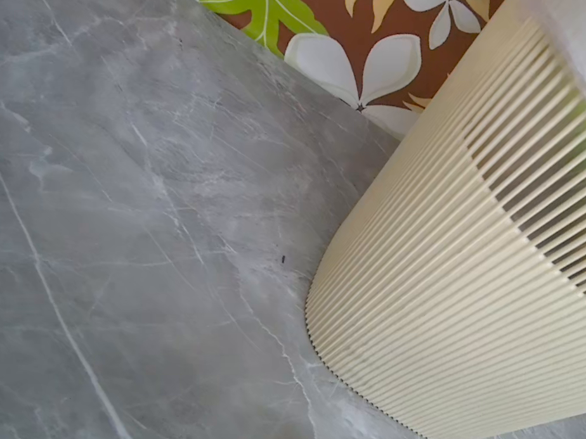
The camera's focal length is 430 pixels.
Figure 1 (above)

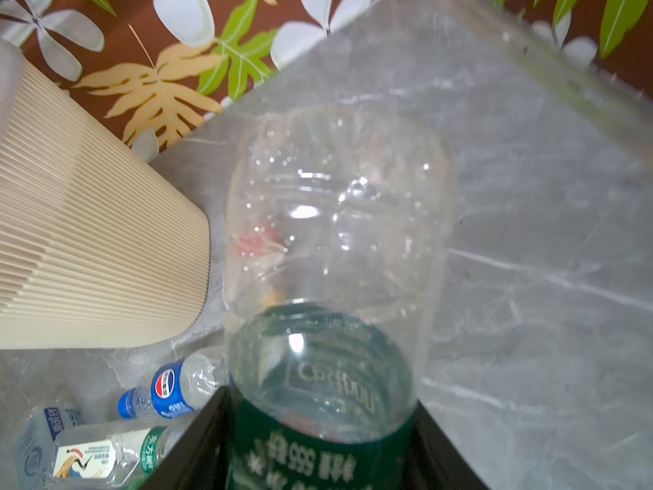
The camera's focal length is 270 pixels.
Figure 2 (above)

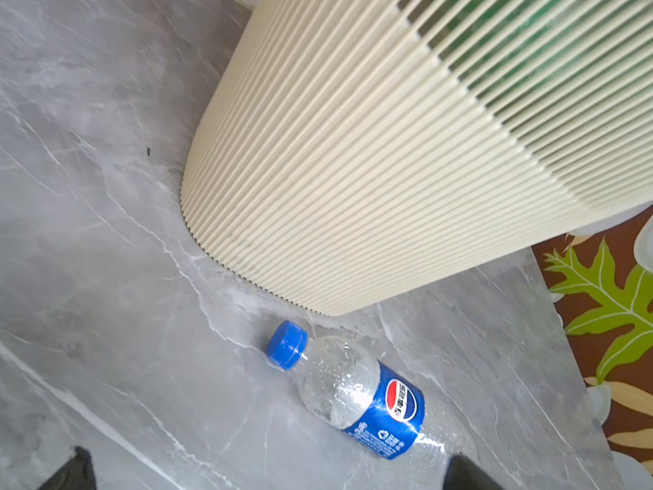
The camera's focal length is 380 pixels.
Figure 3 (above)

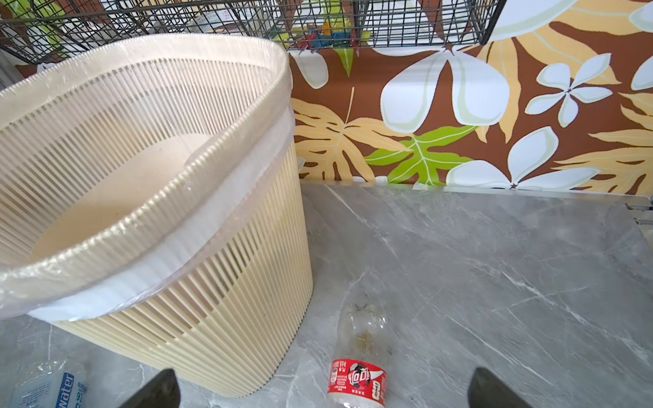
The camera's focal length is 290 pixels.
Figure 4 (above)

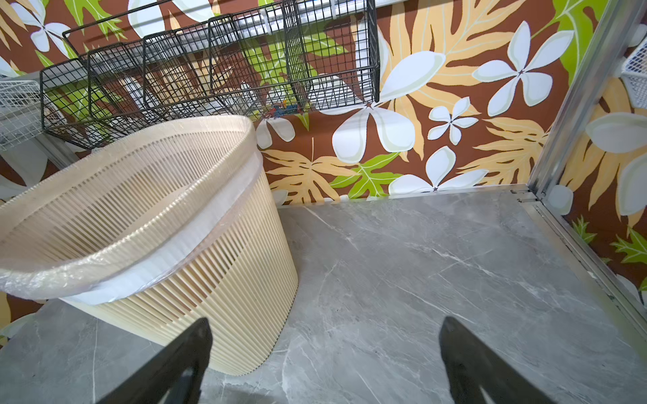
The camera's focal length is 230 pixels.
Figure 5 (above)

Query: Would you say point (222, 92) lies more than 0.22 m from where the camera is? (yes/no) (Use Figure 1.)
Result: Yes.
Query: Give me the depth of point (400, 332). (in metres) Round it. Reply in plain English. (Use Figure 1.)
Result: The depth is 0.26 m.
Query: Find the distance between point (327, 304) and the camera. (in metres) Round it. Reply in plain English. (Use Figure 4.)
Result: 0.41 m, roughly.
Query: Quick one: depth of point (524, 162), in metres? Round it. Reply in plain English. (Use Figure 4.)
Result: Looks like 0.50 m.
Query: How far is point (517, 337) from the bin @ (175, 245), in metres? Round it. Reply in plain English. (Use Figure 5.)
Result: Looks like 0.44 m.
